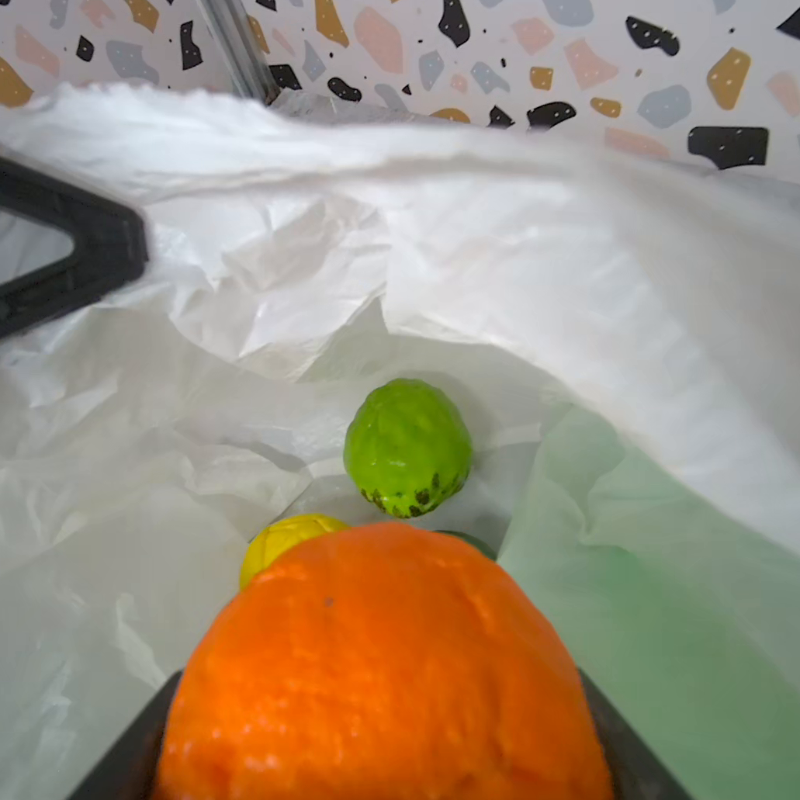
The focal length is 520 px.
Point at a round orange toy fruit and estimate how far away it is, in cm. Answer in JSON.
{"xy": [386, 695], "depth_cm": 6.6}
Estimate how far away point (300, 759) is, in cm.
6.3
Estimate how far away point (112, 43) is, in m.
0.531
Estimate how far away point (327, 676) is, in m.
0.067
